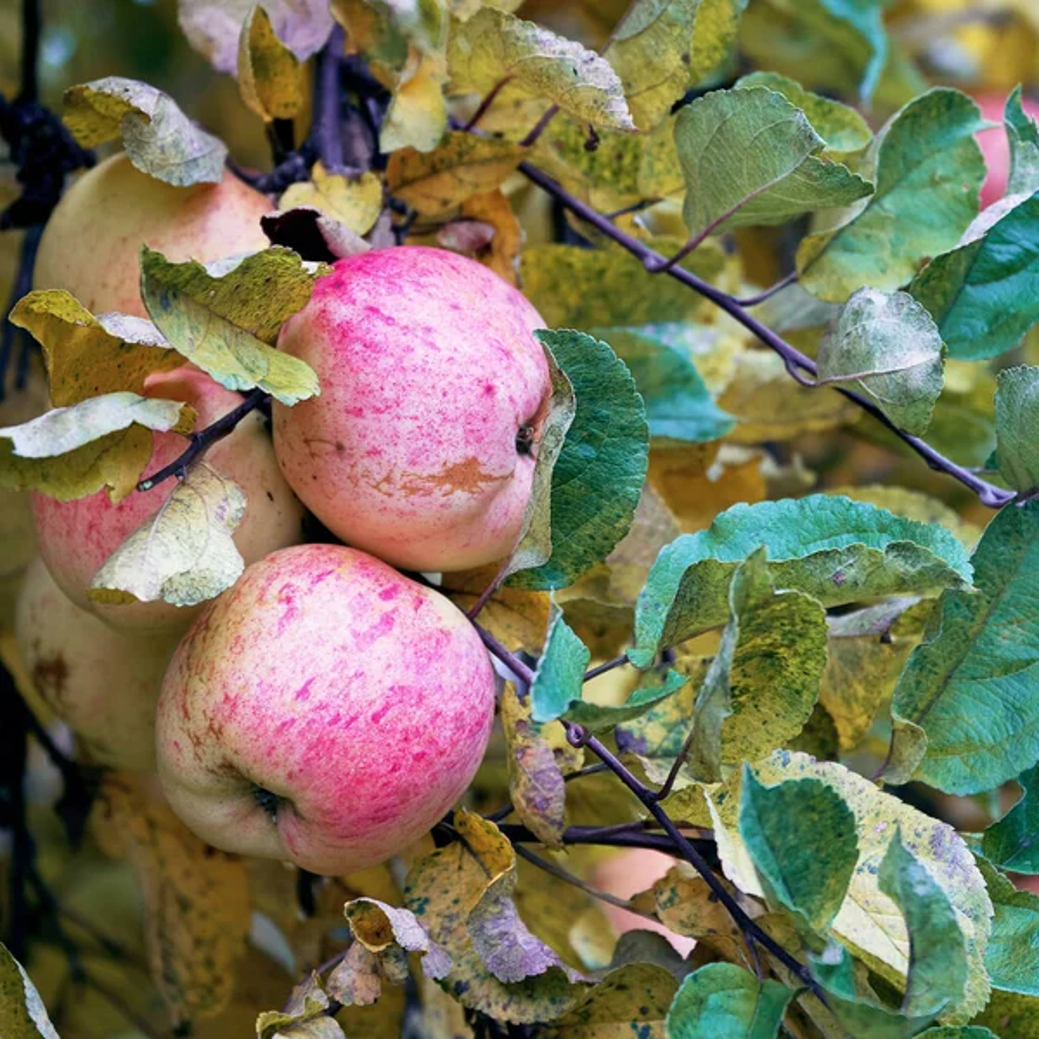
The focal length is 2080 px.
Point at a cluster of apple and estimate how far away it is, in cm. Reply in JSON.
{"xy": [303, 624], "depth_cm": 41.6}
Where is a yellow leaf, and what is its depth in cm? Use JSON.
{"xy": [177, 896], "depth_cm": 57.2}
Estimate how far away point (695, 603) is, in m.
0.410
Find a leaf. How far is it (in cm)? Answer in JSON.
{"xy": [797, 561], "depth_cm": 41.0}
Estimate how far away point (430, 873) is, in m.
0.449
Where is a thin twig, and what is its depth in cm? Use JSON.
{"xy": [762, 333], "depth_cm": 49.3}
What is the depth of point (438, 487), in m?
0.428
